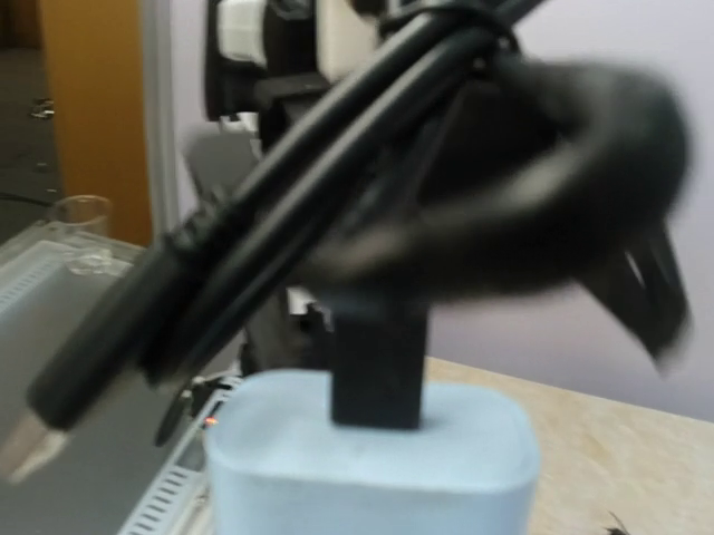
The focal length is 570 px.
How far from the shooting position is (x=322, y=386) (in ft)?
0.263

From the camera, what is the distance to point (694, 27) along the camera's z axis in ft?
1.591

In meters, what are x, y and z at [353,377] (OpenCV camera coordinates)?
(0.000, 0.013, 0.069)

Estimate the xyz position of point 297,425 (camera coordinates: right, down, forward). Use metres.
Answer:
(-0.007, 0.020, 0.071)

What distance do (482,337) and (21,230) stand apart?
2.083 metres

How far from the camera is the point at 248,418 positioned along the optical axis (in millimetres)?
71

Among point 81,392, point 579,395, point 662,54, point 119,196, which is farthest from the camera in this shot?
point 119,196

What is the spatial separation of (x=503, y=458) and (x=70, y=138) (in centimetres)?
165.2

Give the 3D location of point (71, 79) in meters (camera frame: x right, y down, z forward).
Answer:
(-0.732, -0.493, 1.362)

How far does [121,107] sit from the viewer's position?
4.463 feet

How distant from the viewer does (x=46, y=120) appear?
3134mm

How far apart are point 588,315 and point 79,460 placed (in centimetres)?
60.0

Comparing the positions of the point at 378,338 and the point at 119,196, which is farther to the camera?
the point at 119,196

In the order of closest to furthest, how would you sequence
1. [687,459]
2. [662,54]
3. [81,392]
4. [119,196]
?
[81,392] < [662,54] < [687,459] < [119,196]

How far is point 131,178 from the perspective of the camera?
1459 mm

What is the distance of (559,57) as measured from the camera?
542mm

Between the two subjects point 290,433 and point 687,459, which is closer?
point 290,433

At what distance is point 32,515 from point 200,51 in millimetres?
542

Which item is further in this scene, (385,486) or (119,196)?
(119,196)

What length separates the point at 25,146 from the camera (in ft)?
9.249

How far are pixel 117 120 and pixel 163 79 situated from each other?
2.688 feet

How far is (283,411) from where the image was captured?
0.240 ft

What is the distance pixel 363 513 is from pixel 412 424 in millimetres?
14
